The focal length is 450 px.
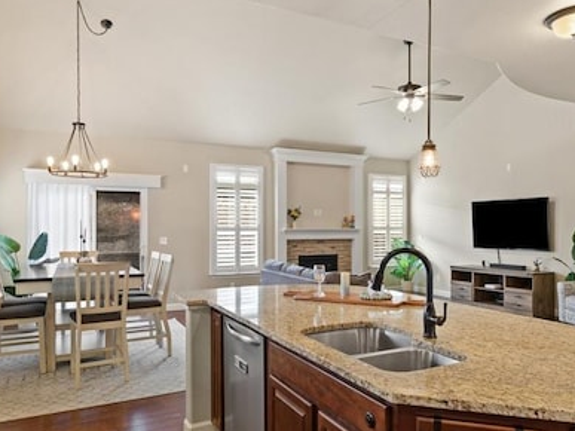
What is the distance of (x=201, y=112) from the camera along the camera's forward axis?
671 cm

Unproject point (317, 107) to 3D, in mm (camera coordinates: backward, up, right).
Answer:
(-7104, 1677, 471)

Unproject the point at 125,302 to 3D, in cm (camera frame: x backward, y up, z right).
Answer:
(-401, -78, -144)

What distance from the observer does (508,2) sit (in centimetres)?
282

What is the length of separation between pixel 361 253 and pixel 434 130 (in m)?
2.65

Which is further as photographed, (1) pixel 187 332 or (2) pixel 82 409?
(2) pixel 82 409

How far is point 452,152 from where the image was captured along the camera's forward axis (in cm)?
806

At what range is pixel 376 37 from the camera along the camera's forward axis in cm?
578

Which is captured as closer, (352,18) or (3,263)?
(352,18)

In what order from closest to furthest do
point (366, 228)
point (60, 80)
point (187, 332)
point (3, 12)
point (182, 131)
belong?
point (187, 332), point (3, 12), point (60, 80), point (182, 131), point (366, 228)

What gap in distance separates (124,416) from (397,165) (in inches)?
286

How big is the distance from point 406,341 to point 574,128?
562 centimetres

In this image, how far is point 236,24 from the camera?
17.4ft

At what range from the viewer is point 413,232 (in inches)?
357

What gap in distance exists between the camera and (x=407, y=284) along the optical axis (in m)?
8.45

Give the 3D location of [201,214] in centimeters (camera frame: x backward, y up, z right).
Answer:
(-740, 0, -140)

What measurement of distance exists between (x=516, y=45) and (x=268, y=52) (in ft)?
10.4

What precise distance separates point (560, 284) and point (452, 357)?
4.37 meters

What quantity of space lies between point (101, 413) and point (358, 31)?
495 cm

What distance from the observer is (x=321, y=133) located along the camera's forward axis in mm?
7812

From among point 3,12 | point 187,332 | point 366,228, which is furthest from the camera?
point 366,228

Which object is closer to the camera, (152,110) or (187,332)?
(187,332)

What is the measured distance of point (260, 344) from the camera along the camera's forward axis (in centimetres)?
212
